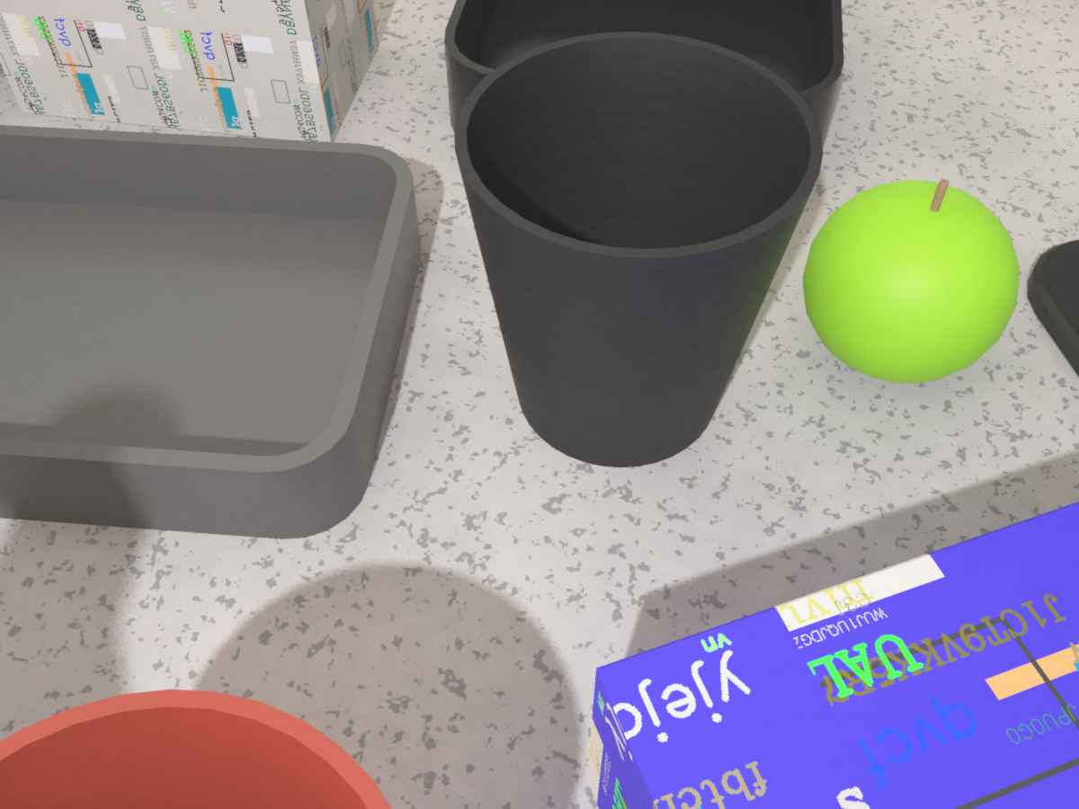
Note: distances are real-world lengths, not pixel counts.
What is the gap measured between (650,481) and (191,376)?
0.491 feet

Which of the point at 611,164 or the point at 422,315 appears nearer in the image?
the point at 611,164

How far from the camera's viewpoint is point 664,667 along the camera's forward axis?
0.211 m

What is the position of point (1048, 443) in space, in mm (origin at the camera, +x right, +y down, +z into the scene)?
(156, 12, 325)

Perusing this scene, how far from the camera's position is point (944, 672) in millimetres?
210

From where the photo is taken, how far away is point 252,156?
370 mm

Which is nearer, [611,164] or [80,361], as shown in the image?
[611,164]

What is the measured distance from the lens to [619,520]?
308mm

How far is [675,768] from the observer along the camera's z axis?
19.8 cm

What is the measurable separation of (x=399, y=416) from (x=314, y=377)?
0.032 metres

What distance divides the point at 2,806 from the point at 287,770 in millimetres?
45

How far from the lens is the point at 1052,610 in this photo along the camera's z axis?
0.717 feet

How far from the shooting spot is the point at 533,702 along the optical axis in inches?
10.75

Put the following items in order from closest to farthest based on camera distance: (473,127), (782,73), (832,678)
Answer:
(832,678) < (473,127) < (782,73)

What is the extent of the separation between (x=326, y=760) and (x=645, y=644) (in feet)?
0.438

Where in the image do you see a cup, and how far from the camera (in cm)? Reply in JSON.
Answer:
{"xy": [638, 182], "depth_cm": 32.1}

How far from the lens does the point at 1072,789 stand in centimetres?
19.5

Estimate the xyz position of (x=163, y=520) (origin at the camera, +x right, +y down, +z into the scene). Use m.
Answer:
(-0.107, 0.033, 0.302)
